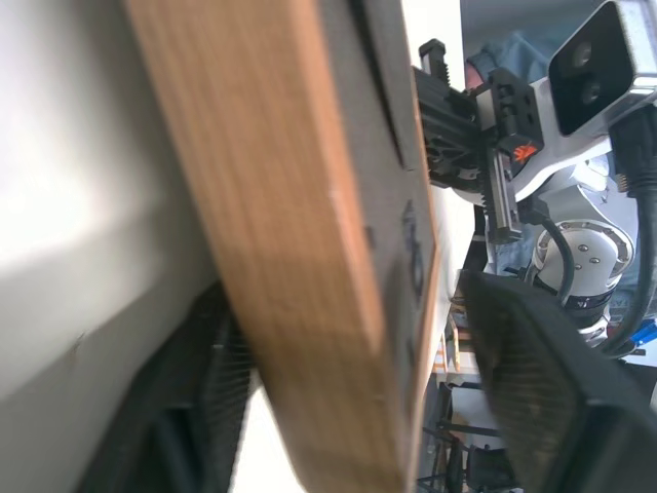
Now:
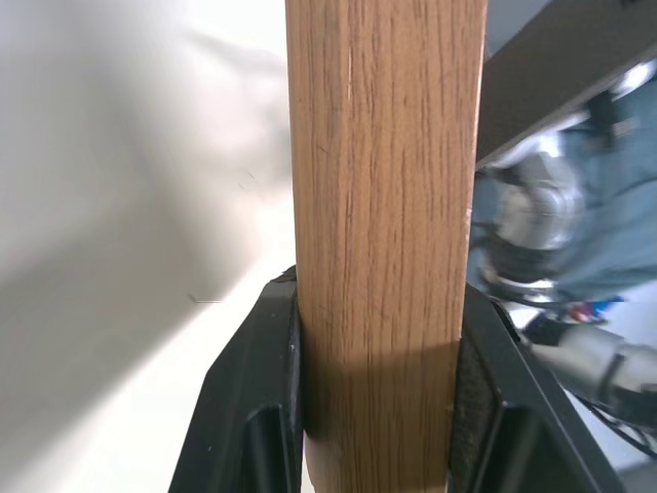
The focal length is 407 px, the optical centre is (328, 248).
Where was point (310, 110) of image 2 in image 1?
moved
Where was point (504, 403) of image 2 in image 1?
on the gripper
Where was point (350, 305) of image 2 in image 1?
moved
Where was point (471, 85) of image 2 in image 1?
moved
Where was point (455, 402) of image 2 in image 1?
on the gripper
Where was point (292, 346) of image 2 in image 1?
on the gripper
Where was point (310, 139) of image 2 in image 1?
moved
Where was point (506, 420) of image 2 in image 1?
on the gripper
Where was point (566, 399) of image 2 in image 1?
on the gripper
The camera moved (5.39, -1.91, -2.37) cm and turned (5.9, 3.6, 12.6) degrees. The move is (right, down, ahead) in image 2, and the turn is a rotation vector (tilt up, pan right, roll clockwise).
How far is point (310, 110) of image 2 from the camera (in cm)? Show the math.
Match in image 1: it moved, so can't triangulate
Estimated depth ≈ 6.2 cm
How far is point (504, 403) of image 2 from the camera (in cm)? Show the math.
Match in image 1: it moves with the camera, so can't triangulate
Estimated depth ≈ 5.7 cm
